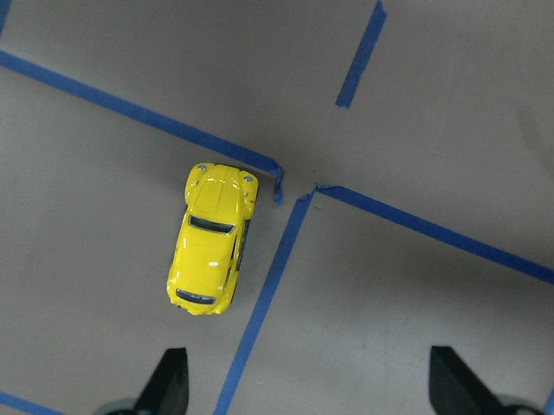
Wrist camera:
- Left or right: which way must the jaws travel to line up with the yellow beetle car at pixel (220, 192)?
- Left.
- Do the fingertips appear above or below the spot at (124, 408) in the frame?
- Above.
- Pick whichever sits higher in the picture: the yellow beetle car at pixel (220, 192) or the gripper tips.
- The yellow beetle car at pixel (220, 192).
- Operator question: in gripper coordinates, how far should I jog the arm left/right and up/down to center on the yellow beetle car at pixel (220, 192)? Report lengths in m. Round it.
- Left: 0.05 m and up: 0.06 m.
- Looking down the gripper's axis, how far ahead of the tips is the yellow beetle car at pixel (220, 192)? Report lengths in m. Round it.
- 0.08 m.
